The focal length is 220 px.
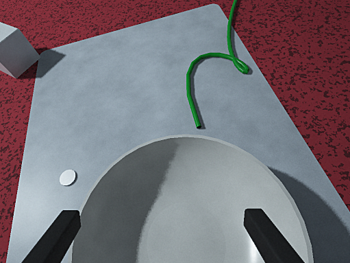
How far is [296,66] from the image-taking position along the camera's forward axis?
0.297 meters

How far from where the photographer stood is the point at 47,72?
35.8 centimetres

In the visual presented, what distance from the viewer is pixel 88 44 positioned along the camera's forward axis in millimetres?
383

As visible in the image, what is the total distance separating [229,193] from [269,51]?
21.5cm

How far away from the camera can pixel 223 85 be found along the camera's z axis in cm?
29.5

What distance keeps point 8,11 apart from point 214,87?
1.681 feet

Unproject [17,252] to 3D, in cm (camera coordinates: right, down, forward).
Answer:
(-15.8, 12.1, 21.3)

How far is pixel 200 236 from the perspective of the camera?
0.199 meters

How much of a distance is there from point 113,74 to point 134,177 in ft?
0.599

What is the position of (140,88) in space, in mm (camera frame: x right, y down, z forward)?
(-48, -60, 312)

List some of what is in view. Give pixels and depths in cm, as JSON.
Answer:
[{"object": "cube", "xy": [7, 49], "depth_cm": 33.2}, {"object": "coin", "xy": [67, 177], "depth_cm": 24.9}, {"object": "bowl", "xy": [181, 226], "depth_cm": 20.5}]

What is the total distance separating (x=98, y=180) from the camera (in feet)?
0.637

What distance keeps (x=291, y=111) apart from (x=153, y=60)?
0.654 ft

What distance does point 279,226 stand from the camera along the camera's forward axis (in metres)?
0.176

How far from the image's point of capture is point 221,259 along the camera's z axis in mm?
188
